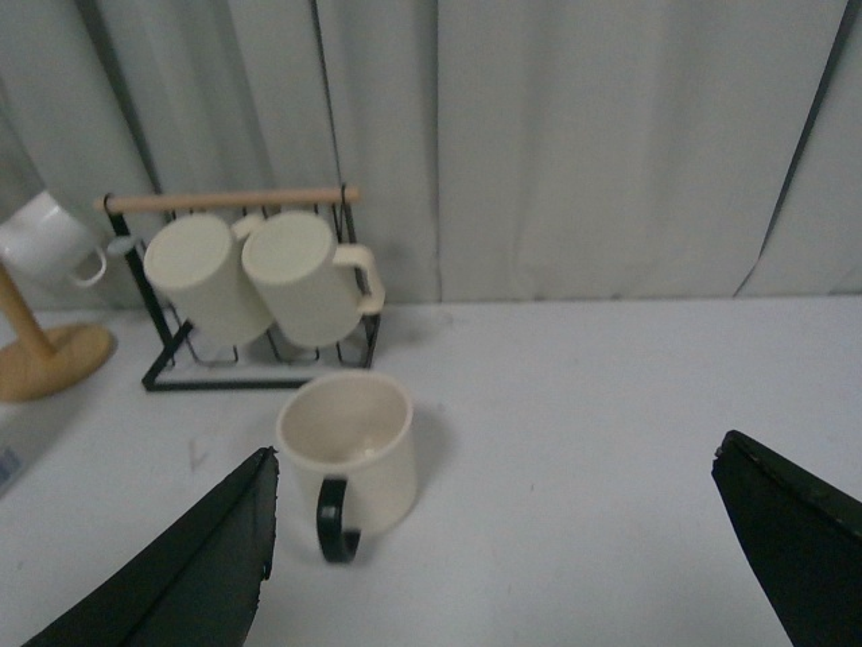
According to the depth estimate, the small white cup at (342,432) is 43.9 cm from the camera.
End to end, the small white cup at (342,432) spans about 12.0 cm.
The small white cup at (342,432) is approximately 8.1 cm in width.
